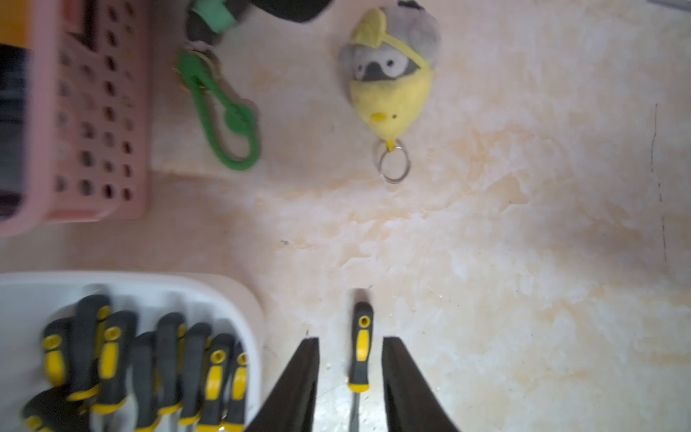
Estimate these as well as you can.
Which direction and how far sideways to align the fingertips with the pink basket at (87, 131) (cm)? 14.3cm to the left
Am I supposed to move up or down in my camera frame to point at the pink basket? up
